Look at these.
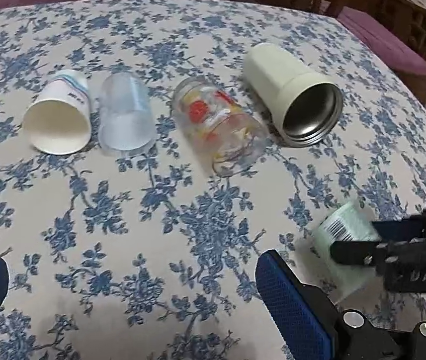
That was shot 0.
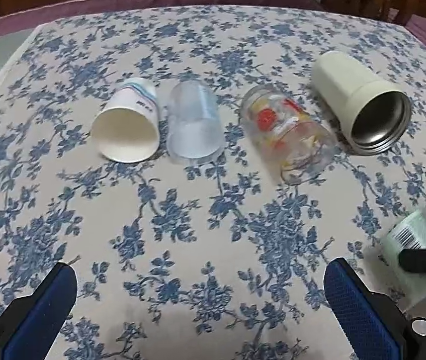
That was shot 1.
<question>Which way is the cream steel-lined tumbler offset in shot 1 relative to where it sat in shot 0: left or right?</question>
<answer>right</answer>
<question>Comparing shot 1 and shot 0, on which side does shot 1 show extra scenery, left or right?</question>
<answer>left</answer>
